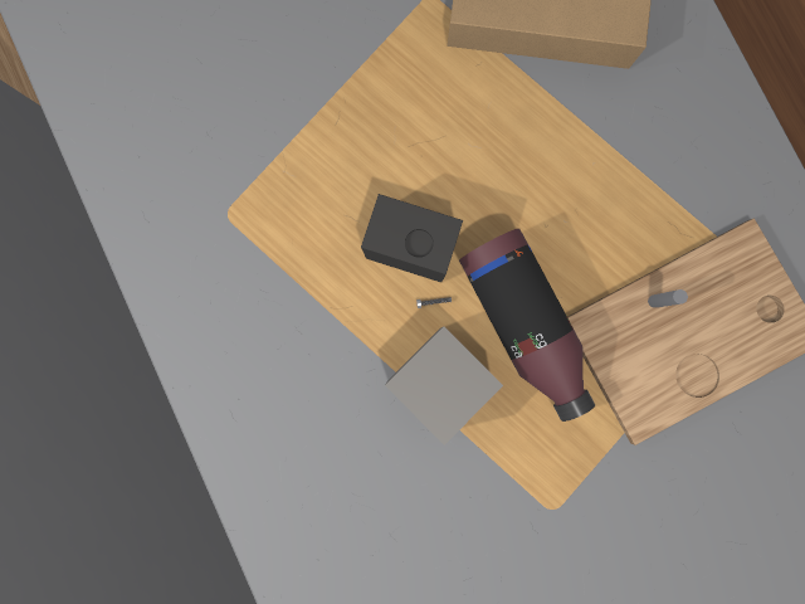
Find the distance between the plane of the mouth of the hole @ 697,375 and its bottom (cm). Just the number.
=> 0.3
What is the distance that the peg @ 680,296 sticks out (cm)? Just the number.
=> 4.7
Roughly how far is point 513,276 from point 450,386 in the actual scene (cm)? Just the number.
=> 9.8
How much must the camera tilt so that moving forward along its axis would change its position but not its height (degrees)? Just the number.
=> 86
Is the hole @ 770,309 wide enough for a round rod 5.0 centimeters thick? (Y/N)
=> N
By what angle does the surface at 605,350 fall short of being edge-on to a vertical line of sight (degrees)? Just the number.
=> 90
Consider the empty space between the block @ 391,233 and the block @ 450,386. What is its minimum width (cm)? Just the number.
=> 4.0
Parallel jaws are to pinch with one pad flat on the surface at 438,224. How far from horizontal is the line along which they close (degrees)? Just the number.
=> 90
